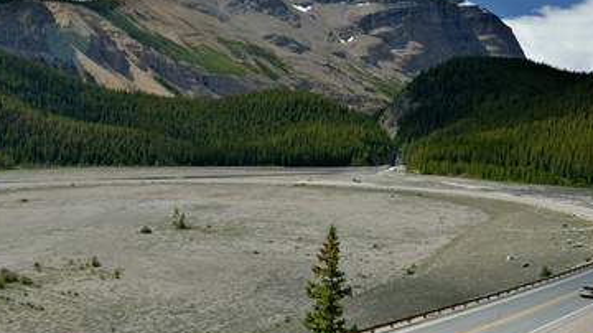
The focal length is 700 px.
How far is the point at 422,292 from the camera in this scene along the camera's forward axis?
71.9 m

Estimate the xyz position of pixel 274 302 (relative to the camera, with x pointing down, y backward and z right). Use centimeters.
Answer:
(1234, -6431, -221)

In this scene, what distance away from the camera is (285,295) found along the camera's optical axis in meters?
66.9

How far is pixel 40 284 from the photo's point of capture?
65575 mm

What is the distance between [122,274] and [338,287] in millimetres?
54967

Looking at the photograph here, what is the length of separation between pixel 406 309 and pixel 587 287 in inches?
569

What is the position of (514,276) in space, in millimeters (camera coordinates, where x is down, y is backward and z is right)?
(11802, -81162, 22461)

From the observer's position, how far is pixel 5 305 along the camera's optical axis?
188ft

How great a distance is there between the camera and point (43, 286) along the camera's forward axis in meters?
65.0

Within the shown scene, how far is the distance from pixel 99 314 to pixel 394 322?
23451 millimetres

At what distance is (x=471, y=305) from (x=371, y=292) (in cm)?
1143

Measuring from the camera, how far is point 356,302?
66.5 metres

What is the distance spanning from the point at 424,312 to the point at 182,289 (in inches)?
863

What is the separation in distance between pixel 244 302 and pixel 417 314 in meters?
14.6

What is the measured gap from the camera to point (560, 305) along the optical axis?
62036 mm

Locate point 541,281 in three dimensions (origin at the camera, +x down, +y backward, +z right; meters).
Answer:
(11.12, -73.70, 22.73)

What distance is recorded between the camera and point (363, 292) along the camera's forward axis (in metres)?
70.7

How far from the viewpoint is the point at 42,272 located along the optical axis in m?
70.5
